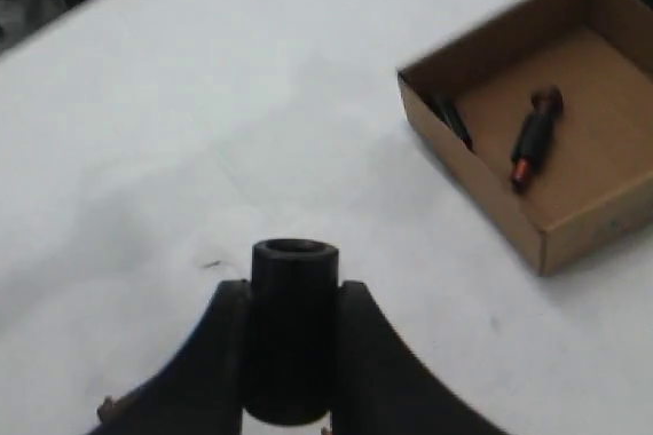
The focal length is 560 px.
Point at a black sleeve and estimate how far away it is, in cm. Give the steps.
Location: (293, 361)
Opposite edges: (286, 426), (293, 240)
Apparent size = √((293 − 286)² + (426 − 240)²) = 186 px
True size ≈ 3.7 cm
Depth = focal length × true size ÷ apparent size = 560 × 3.7 ÷ 186 = 11.1 cm
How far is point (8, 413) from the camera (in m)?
0.37
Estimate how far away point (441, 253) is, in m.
0.34
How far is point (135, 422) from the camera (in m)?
0.07
